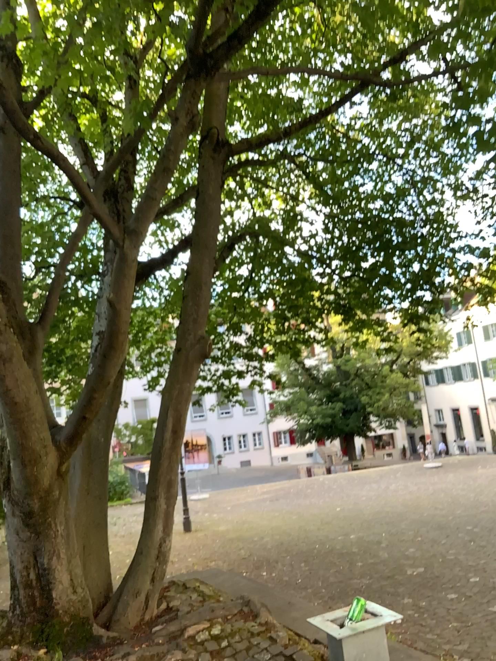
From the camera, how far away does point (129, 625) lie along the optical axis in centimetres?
388

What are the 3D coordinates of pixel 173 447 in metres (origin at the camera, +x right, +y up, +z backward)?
(-0.59, -0.99, -4.42)

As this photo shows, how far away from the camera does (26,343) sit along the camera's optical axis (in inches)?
127

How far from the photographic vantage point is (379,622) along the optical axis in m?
2.74

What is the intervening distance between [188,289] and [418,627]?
3.08m

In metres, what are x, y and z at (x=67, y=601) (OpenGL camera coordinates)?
(-1.27, -1.97, -3.92)

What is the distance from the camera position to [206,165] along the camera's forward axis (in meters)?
4.53

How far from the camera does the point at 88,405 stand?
3672 mm

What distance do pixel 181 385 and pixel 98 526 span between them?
4.43 ft

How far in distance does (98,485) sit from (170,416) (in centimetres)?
83

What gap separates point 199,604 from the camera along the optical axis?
164 inches

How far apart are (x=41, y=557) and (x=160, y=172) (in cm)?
270

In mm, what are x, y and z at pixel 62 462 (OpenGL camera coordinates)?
(-1245, -936, -3725)

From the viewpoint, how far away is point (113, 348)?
11.2 ft

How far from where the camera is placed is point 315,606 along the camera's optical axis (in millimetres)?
4402

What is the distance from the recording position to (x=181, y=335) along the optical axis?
14.4 feet
